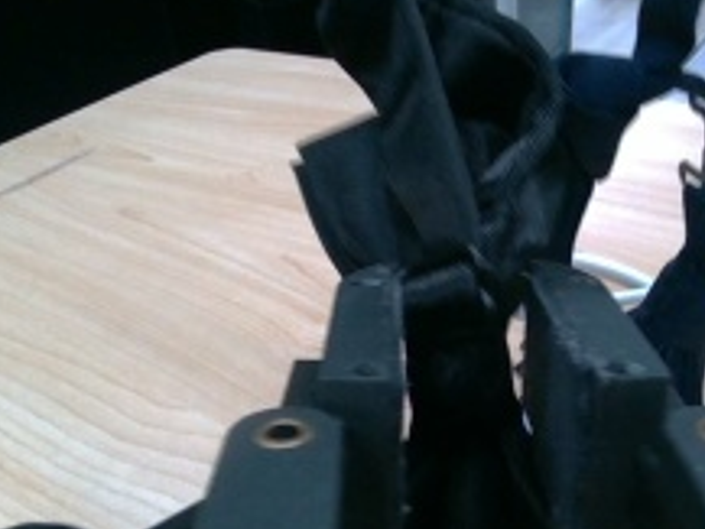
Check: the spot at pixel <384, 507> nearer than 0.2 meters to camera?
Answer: Yes.
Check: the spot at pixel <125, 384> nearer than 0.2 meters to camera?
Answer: No.
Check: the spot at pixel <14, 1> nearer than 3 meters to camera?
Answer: Yes.
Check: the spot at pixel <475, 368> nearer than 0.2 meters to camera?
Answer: Yes.
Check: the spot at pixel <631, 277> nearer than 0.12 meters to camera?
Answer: No.
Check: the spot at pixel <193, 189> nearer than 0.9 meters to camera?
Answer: Yes.
